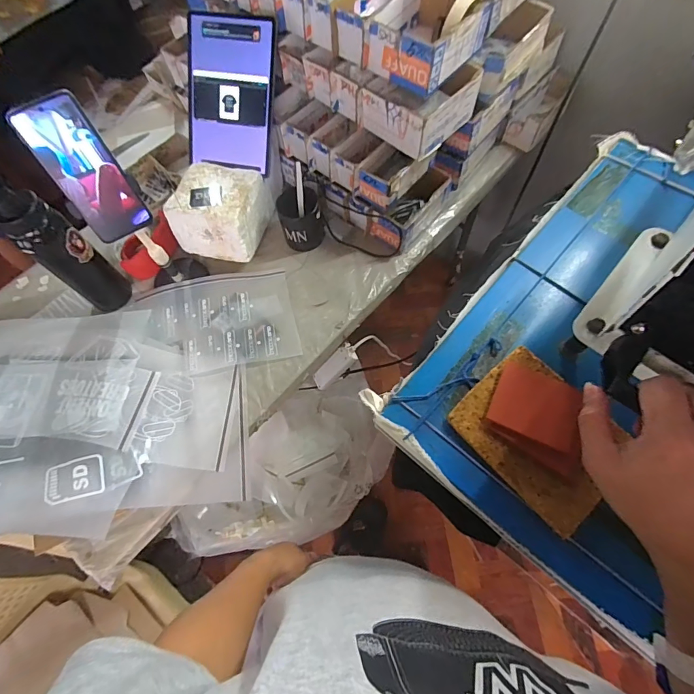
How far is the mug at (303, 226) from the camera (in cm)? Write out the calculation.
Opposite edges: (292, 186), (308, 251)
Physical size parallel to the image plane: about 13.1 cm
Apparent size = sqrt((308 - 292)^2 + (251 - 186)^2) = 67 px
Focal length: about 400 px
Distance = focal length * physical size / apparent size = 400 * 13.1 / 67 = 78.2 cm
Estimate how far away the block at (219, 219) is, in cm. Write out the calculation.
Opposite edges: (163, 211), (273, 211)
Physical size parallel to the image plane: about 21.1 cm
Apparent size = 273 - 163 = 110 px
Distance = focal length * physical size / apparent size = 400 * 21.1 / 110 = 76.7 cm
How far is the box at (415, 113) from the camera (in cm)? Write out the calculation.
Opposite edges: (358, 106), (475, 106)
Physical size parallel to the image plane: about 19.7 cm
Apparent size = 475 - 358 = 117 px
Distance = focal length * physical size / apparent size = 400 * 19.7 / 117 = 67.4 cm
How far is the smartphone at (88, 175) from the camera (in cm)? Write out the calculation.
Opposite edges: (34, 100), (130, 235)
Physical size parallel to the image plane: about 20.8 cm
Apparent size = sqrt((130 - 34)^2 + (235 - 100)^2) = 166 px
Distance = focal length * physical size / apparent size = 400 * 20.8 / 166 = 50.1 cm
